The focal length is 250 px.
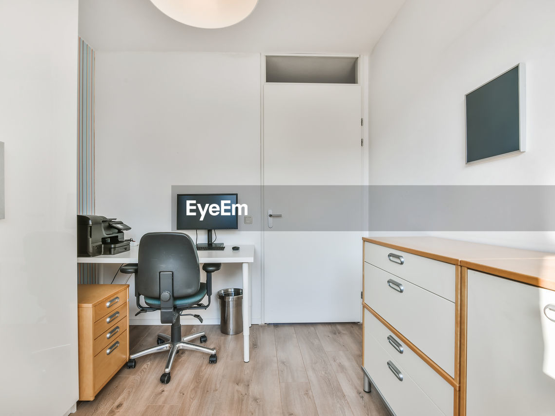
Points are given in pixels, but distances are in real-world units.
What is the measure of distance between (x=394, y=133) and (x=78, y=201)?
2904mm

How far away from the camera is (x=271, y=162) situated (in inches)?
105

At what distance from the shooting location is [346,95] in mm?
2716

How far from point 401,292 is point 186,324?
7.21ft

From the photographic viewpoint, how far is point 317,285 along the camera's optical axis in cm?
269

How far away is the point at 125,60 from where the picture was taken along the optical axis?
254 cm

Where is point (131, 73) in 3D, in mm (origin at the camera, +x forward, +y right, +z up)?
(2559, -1521, 1386)

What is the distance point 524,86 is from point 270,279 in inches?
89.3

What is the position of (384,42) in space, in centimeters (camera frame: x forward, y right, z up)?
(240, 97, 152)

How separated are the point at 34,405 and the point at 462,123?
2620 millimetres

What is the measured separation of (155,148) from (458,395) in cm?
283

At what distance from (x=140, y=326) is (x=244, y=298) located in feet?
4.51

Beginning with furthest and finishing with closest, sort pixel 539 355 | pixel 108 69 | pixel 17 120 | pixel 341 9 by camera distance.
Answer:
pixel 108 69, pixel 341 9, pixel 17 120, pixel 539 355

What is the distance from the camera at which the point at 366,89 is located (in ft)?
9.04

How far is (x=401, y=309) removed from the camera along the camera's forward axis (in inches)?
48.7

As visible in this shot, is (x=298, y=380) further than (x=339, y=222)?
No

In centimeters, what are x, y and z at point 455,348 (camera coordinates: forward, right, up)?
(92, 62, -49)

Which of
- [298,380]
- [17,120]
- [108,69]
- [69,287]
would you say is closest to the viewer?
[17,120]

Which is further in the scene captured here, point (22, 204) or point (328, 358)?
point (328, 358)

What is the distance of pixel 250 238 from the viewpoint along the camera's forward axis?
2.66m

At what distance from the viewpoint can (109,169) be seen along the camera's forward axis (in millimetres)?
2545

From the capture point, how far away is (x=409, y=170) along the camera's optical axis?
6.56 ft
